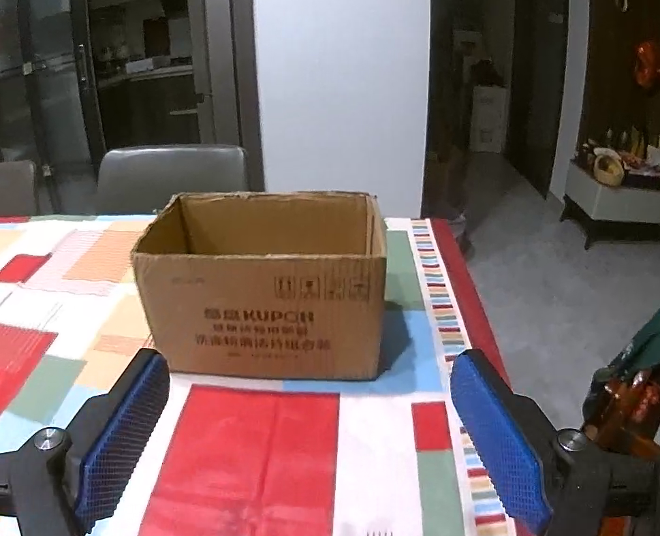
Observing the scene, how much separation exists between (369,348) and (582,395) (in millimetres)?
1261

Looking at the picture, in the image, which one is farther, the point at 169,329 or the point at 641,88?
the point at 641,88

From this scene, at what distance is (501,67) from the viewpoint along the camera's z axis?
3.152 m

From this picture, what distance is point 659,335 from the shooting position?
1.296ft

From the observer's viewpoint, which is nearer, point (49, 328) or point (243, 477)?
point (243, 477)

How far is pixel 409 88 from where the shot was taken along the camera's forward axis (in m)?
1.345

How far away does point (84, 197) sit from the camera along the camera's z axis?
174.2 centimetres

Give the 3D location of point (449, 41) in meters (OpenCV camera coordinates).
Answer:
(1.100, -2.000, 3.256)

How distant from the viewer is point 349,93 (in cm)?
136.4

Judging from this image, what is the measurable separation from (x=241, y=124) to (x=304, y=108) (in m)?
0.239

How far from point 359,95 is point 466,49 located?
2611 millimetres

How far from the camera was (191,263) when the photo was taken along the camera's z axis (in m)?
0.355

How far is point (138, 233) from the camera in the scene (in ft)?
2.352

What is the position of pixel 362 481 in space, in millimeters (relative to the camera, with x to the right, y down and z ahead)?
(29, 187, 334)

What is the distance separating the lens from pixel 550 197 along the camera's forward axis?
2.584 meters

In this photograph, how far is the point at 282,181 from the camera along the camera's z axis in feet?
5.101

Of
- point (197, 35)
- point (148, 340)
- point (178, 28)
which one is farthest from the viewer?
point (178, 28)

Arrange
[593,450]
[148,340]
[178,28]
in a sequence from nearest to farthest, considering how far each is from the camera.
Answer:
[593,450] → [148,340] → [178,28]

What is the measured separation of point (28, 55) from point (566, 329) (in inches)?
103.73

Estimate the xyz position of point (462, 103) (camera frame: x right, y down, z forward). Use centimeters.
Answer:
(116.4, -140.1, 330.5)

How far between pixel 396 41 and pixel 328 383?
122.5cm

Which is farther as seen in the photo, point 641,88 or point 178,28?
point 178,28

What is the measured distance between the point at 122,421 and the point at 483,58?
392.9cm
